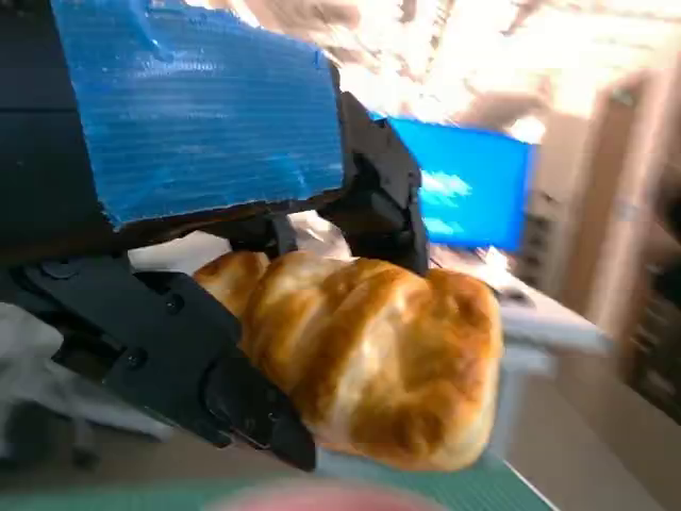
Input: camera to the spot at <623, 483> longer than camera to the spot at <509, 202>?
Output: Yes.
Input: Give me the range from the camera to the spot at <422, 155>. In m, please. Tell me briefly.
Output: Somewhere near 1.18 m.
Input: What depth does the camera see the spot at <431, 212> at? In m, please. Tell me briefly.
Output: Looks like 1.20 m.
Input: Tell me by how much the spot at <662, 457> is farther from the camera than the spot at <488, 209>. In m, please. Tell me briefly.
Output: About 0.72 m.
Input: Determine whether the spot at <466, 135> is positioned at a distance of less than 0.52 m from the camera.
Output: No.
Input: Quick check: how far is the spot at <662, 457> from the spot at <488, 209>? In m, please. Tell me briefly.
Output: Around 1.70 m, point to point.
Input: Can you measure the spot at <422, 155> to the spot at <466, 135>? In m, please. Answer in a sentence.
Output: That's roughly 0.15 m.
